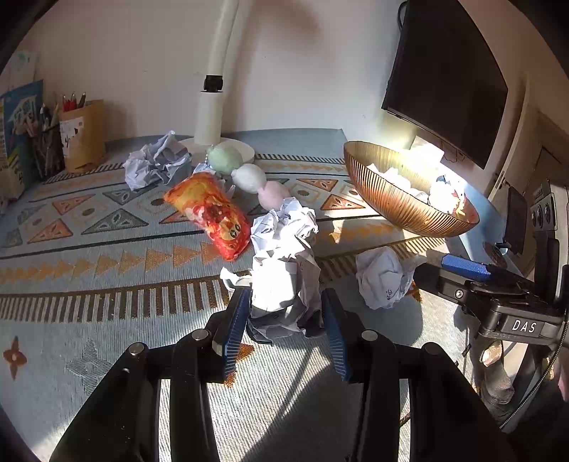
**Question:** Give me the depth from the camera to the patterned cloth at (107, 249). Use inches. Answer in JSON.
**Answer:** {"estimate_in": 6.3}

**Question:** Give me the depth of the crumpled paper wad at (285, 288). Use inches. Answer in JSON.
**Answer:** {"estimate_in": 4.2}

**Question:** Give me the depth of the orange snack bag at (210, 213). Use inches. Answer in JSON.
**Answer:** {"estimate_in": 6.7}

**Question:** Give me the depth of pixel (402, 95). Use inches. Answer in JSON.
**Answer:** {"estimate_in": 14.9}

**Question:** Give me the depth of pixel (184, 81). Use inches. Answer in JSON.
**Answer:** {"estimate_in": 12.2}

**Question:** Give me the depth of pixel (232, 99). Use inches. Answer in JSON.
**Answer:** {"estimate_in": 14.8}

